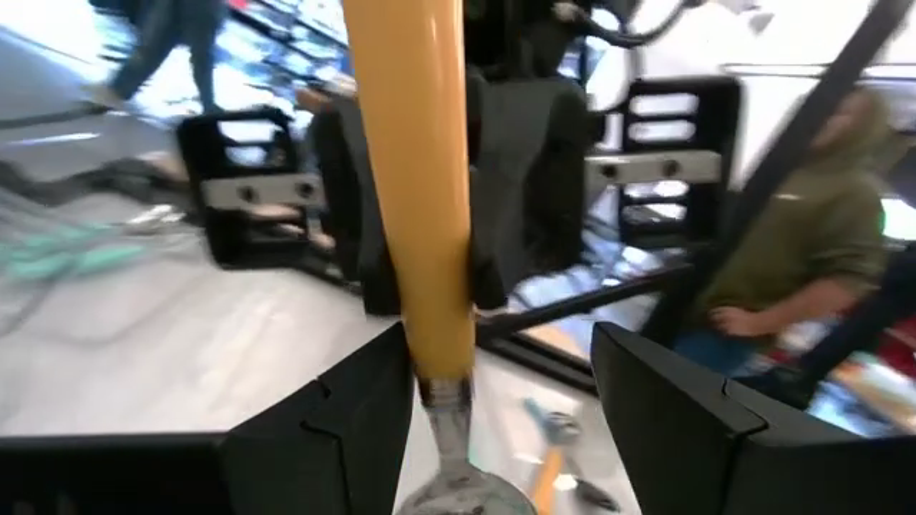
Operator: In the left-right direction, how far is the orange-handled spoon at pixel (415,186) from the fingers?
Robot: 1.8 centimetres left
